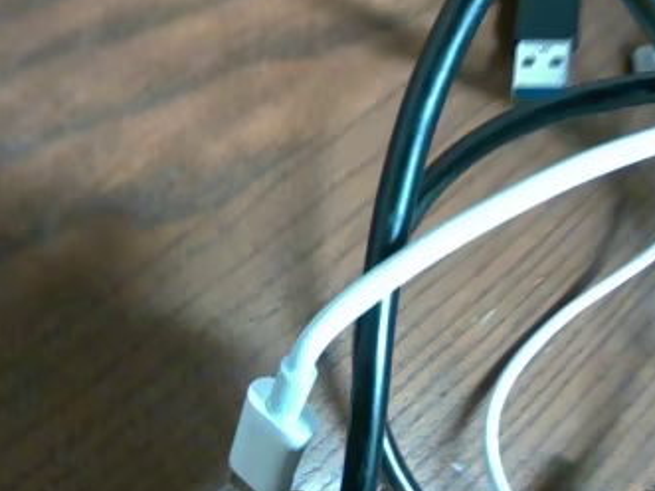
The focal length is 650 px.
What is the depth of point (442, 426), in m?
0.136
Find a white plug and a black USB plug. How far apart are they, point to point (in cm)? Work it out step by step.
White plug: at (270, 436), depth ≈ 10.0 cm
Black USB plug: at (547, 44), depth ≈ 14.4 cm
Gap in the image plane ≈ 9.7 cm
Depth gap = 14.4 − 10.0 = 4.4 cm
Straight-line distance = √(gap in the image plane² + depth gap²) = √(9.7² + 4.4²) = 10.7 cm
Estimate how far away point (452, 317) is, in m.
0.139
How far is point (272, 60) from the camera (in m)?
0.130
